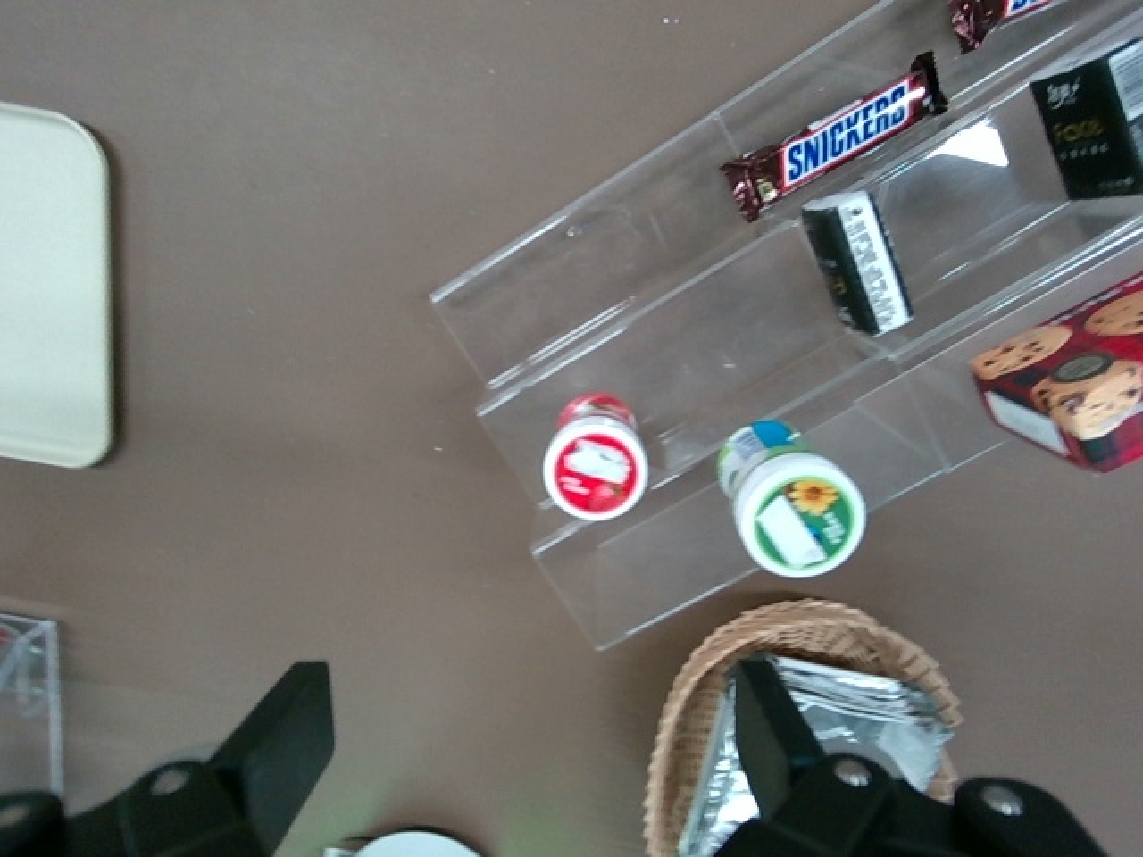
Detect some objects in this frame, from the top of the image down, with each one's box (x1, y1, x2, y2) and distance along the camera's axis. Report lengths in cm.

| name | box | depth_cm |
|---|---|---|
| clear acrylic stepped rack | [432, 0, 1143, 648] | 50.6 |
| small black box | [1030, 39, 1143, 198] | 34.7 |
| chocolate candy bar | [722, 52, 947, 221] | 44.3 |
| white plastic tray | [0, 104, 113, 468] | 54.2 |
| chocolate candy bar | [802, 193, 913, 336] | 35.9 |
| red cookie box | [972, 273, 1143, 471] | 29.3 |
| white green lidded container | [543, 393, 648, 521] | 36.3 |
| white green lidded container | [718, 421, 866, 578] | 30.2 |
| wicker basket | [645, 600, 961, 857] | 54.1 |
| clear acrylic stepped rack | [0, 612, 63, 795] | 61.8 |
| silver foil package | [677, 655, 952, 857] | 51.3 |

